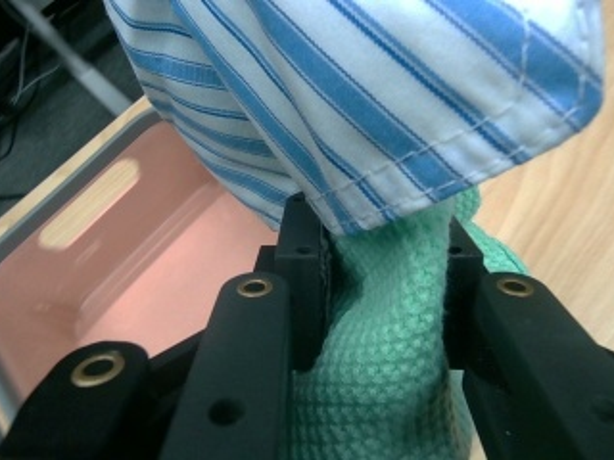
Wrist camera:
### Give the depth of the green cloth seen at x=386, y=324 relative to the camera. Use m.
Estimated at 0.077 m.

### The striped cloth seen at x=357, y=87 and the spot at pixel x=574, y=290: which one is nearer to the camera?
Looks like the striped cloth seen at x=357, y=87.

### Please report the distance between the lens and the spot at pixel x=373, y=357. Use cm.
I'd say 7.5 cm.

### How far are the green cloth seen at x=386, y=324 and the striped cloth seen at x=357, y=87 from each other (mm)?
It comes to 42 mm.

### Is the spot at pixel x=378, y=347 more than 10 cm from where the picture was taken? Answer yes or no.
No.

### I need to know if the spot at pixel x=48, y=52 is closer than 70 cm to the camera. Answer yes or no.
No.

